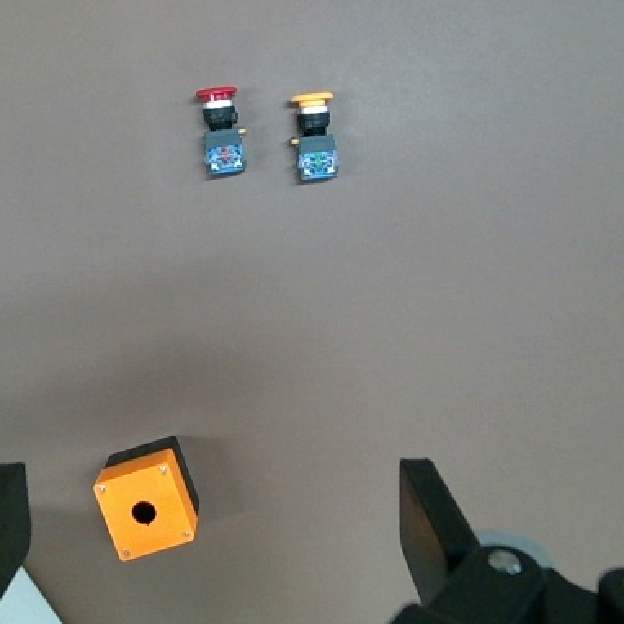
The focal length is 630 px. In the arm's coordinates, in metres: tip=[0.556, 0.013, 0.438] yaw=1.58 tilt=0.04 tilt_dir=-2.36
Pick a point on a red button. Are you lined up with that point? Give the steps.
Red button: pixel (218, 124)
Spot straight below the gripper: (253, 265)
Error right in the image ≈ -0.030 m
Error up in the image ≈ 0.131 m
Image right, in the arm's axes = (cos(yaw), sin(yaw)) = (cos(1.58), sin(1.58)) = (-0.009, 1.000)
Image up, in the arm's axes = (-sin(yaw), cos(yaw)) = (-1.000, -0.009)
Move = error right * image right + error up * image up = -0.030 * (-0.009, 1.000) + 0.131 * (-1.000, -0.009) = (-0.131, -0.031) m
New position = tip + move = (0.556, 0.013) + (-0.131, -0.031) = (0.425, -0.018) m
Length of the move = sqrt((-0.131)^2 + (-0.031)^2) = 0.135 m
Lined up (within 0.02 m)? 0.135 >= 0.02, so no
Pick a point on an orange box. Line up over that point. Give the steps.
Orange box: pixel (146, 499)
Spot straight below the gripper: (253, 265)
Error right in the image ≈ -0.099 m
Error up in the image ≈ -0.203 m
Image right, in the arm's axes = (cos(yaw), sin(yaw)) = (cos(1.58), sin(1.58)) = (-0.009, 1.000)
Image up, in the arm's axes = (-sin(yaw), cos(yaw)) = (-1.000, -0.009)
Move = error right * image right + error up * image up = -0.099 * (-0.009, 1.000) + (-0.203) * (-1.000, -0.009) = (0.204, -0.097) m
New position = tip + move = (0.556, 0.013) + (0.204, -0.097) = (0.760, -0.084) m
Length of the move = sqrt(0.204^2 + (-0.097)^2) = 0.226 m
Lined up before moving (within 0.02 m)? 0.226 >= 0.02, so no
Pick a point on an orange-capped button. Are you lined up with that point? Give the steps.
Orange-capped button: pixel (314, 128)
Spot straight below the gripper: (253, 265)
Error right in the image ≈ 0.057 m
Error up in the image ≈ 0.126 m
Image right, in the arm's axes = (cos(yaw), sin(yaw)) = (cos(1.58), sin(1.58)) = (-0.009, 1.000)
Image up, in the arm's axes = (-sin(yaw), cos(yaw)) = (-1.000, -0.009)
Move = error right * image right + error up * image up = 0.057 * (-0.009, 1.000) + 0.126 * (-1.000, -0.009) = (-0.127, 0.056) m
New position = tip + move = (0.556, 0.013) + (-0.127, 0.056) = (0.429, 0.069) m
Length of the move = sqrt((-0.127)^2 + 0.056^2) = 0.139 m
Lined up (within 0.02 m)? 0.139 >= 0.02, so no
